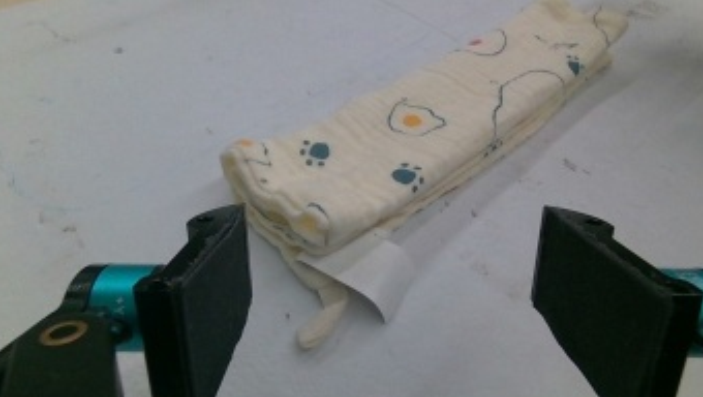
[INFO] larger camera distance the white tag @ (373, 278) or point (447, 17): point (447, 17)
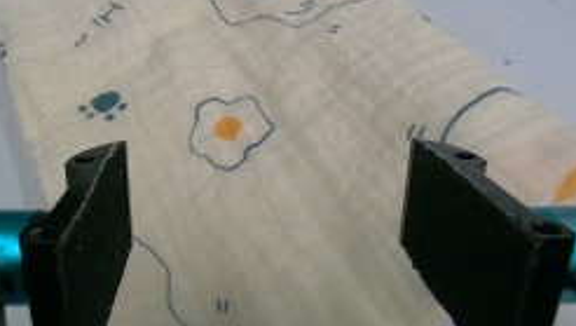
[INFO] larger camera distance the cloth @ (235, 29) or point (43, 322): the cloth @ (235, 29)
